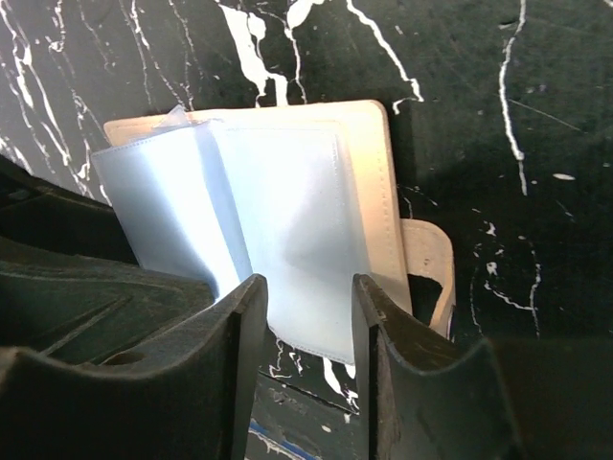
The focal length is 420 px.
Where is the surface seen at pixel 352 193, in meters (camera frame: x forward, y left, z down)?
(0.141, -0.016, -0.012)

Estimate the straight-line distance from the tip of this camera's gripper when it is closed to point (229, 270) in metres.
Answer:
0.051

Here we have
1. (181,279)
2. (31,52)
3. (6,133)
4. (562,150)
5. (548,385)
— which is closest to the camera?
(548,385)

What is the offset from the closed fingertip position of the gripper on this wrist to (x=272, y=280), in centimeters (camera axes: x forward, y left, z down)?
(3.8, 1.5, 0.3)

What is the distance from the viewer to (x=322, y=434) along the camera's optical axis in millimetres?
255

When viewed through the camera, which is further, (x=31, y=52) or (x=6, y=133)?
(x=6, y=133)

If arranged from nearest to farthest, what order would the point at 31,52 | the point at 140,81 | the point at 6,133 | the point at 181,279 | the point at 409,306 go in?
1. the point at 409,306
2. the point at 181,279
3. the point at 140,81
4. the point at 31,52
5. the point at 6,133

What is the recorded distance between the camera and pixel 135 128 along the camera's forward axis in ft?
0.707

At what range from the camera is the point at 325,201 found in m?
0.149

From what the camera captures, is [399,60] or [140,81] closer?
[399,60]

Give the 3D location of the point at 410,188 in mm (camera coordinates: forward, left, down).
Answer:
(133, -34, -13)

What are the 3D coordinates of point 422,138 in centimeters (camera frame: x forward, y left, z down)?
(12.3, -3.5, -2.7)

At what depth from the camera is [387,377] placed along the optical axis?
7.2 centimetres

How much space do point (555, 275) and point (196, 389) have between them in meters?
0.102

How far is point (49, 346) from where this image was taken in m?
0.157

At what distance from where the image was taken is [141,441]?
5.7cm

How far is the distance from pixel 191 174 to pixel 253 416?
0.208 metres

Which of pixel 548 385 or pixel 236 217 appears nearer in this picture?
pixel 548 385

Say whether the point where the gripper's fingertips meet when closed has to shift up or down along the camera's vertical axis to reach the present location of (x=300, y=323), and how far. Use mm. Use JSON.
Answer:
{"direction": "down", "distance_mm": 24}

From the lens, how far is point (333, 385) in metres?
0.216

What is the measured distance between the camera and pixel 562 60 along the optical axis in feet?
0.302

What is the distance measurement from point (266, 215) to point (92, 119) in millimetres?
144

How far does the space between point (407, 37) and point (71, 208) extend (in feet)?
0.530

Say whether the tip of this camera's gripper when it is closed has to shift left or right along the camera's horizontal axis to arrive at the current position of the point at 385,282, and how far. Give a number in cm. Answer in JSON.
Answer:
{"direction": "right", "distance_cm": 2.9}

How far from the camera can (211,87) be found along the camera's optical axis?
0.561ft

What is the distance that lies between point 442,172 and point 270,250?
8.3 cm

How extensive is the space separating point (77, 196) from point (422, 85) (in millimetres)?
163
